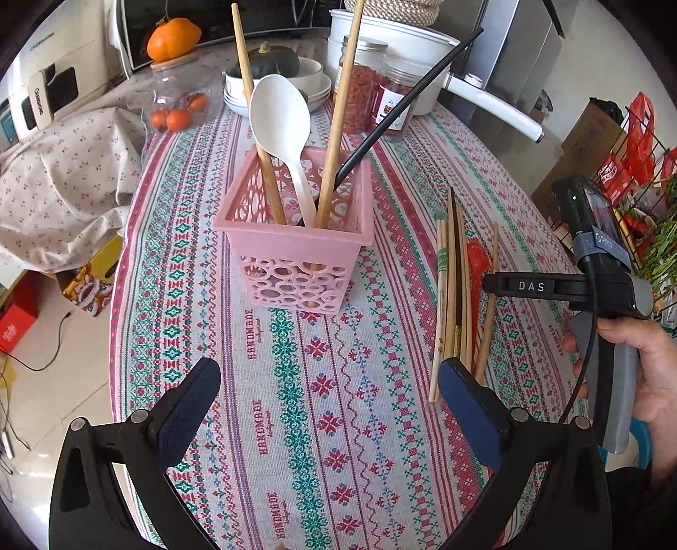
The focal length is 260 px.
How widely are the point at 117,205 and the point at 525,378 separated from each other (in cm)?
72.5

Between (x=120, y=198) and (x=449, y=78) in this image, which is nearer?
(x=449, y=78)

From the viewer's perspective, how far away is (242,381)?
0.570ft

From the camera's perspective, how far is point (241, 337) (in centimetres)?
18.9

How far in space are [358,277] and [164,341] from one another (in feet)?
0.573

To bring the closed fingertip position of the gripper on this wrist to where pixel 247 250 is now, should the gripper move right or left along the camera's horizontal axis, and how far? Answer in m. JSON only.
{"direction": "left", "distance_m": 0.044}

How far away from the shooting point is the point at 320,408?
0.171 metres

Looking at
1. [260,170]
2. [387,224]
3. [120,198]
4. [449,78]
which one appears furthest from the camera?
[120,198]

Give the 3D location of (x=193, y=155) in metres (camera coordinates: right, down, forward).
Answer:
(-0.183, -0.173, 0.281)

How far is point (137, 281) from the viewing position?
197mm

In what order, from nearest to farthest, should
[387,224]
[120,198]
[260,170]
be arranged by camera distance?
[260,170] → [387,224] → [120,198]

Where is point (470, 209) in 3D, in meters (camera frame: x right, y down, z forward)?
(0.181, -0.099, 0.292)

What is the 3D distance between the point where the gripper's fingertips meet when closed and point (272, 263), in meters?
0.060

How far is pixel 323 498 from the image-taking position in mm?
137

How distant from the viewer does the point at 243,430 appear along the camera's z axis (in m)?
0.157

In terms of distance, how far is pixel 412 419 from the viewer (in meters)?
0.172

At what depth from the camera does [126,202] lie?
0.403m

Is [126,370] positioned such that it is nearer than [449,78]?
Yes

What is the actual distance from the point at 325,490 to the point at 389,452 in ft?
0.179

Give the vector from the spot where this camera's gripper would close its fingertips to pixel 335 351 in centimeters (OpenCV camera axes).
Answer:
(0.4, 1.5, 6.3)

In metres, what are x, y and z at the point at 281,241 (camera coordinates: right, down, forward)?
(-0.024, -0.021, 0.123)

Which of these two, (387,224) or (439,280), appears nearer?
(439,280)

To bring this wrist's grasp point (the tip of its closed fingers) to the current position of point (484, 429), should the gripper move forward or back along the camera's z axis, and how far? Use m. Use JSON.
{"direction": "back", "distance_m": 0.068}

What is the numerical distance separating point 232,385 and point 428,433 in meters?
0.154

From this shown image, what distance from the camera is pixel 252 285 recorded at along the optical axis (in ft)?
0.563

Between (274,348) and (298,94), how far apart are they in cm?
17.4

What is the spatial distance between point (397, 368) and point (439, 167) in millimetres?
291
